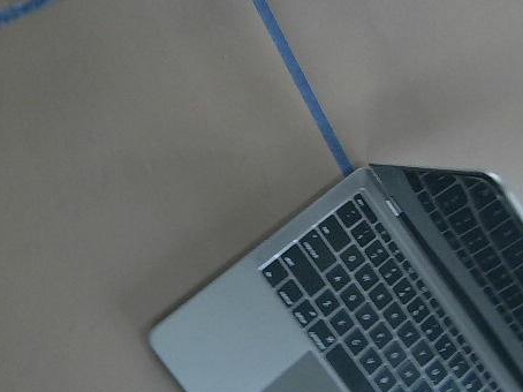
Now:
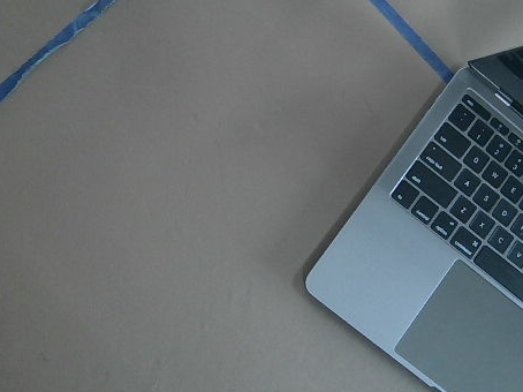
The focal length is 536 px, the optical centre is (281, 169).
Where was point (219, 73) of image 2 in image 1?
[127, 105]
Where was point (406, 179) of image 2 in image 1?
[279, 258]
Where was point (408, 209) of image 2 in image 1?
[274, 288]
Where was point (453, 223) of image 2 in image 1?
[313, 313]
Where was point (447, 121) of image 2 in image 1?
[334, 214]
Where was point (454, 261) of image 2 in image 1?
[305, 351]
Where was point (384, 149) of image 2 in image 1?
[268, 223]
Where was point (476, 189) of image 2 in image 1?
[345, 286]
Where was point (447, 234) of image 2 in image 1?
[305, 323]
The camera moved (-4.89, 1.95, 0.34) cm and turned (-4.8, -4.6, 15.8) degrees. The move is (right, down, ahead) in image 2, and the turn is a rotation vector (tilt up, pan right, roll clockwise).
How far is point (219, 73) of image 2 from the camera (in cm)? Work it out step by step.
In image 1: (127, 105)
Lens distortion: small
With the camera's turn undone = (127, 105) rotated by (4.8, 4.6, -15.8) degrees = (153, 100)
Disparity in x = 153 - 219 = -66 px
Pixels from centre = 153 - 281 = -128 px
Depth = (focal length × move right - pixels from centre × move ahead) / disparity = (536 × (-4.89) - (-128) × 0.34) / (-66) = (-2621.04 - (-43.52)) / (-66) = -2577.52 / (-66) = 39.1 cm
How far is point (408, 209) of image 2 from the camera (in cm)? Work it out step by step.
In image 1: (274, 288)
Lens distortion: small
With the camera's turn undone = (274, 288) rotated by (4.8, 4.6, -15.8) degrees = (343, 234)
Disparity in x = 343 - 408 = -65 px
Pixels from centre = 343 - 281 = 62 px
Depth = (focal length × move right - pixels from centre × move ahead) / disparity = (536 × (-4.89) - 62 × 0.34) / (-65) = (-2621.04 - 21.08) / (-65) = -2642.12 / (-65) = 40.6 cm
